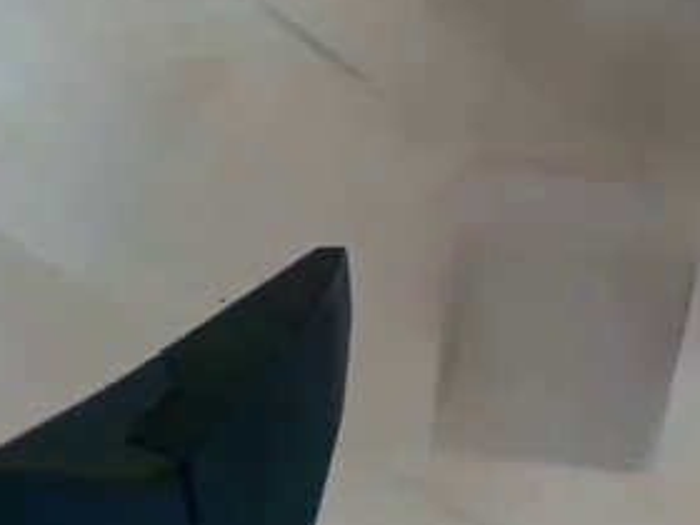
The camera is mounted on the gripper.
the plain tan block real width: 3.6 cm
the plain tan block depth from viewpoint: 12.6 cm
